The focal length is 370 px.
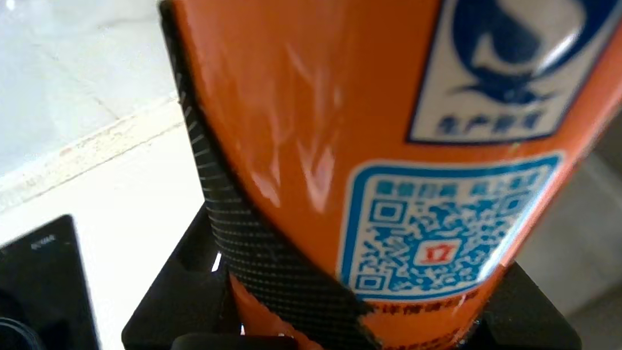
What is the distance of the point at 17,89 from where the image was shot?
15.51 inches

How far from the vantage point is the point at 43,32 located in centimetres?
36.0

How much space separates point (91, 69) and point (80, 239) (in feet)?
0.69

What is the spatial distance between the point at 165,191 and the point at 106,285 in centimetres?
13.1

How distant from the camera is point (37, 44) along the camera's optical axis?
367 mm

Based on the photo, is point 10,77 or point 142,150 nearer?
point 10,77

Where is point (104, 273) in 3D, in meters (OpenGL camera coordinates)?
(-0.247, -0.118, -0.435)

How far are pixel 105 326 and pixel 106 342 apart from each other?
0.02m

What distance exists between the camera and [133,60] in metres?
0.43

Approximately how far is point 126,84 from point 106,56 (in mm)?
49

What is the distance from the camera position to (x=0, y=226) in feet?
1.57

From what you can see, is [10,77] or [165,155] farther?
[165,155]

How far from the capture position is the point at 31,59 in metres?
0.38

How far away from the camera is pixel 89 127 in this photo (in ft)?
1.58

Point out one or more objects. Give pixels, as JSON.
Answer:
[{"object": "orange bottle", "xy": [303, 113]}]

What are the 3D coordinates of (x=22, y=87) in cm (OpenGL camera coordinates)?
(-31.5, 9.5, -39.4)

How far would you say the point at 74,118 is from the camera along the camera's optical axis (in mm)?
459
